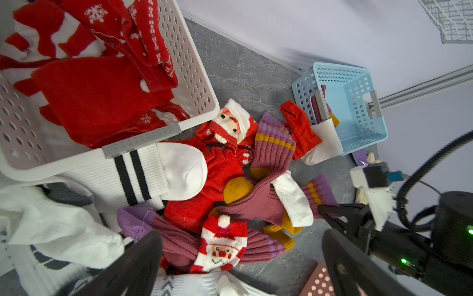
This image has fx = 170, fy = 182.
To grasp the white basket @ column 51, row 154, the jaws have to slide left.
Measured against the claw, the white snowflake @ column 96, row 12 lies left.
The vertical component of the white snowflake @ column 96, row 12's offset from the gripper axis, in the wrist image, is 0.130 metres up.
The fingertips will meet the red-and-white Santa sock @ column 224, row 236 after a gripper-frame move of 0.022 metres to the left, 0.144 metres down and 0.107 metres forward.
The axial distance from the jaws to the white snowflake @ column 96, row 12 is 0.173 metres.
